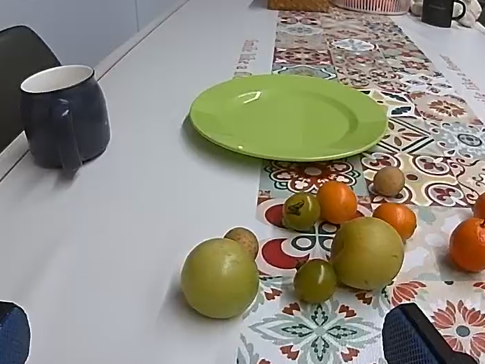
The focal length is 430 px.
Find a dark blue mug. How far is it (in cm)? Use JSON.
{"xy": [65, 121], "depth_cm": 37.3}
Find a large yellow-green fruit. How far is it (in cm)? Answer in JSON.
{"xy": [368, 250], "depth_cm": 25.3}
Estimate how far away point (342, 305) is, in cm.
26.7
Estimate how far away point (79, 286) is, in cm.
29.3
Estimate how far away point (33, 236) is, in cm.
34.0
